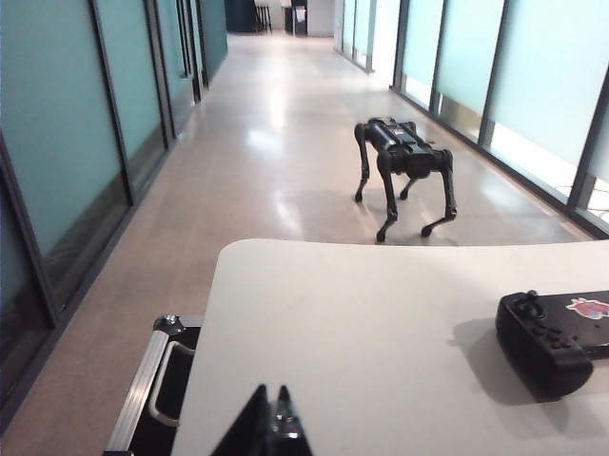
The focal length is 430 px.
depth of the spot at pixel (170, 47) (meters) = 3.15
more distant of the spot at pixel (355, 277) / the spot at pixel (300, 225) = spot at pixel (300, 225)
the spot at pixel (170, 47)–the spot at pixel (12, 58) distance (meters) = 2.12
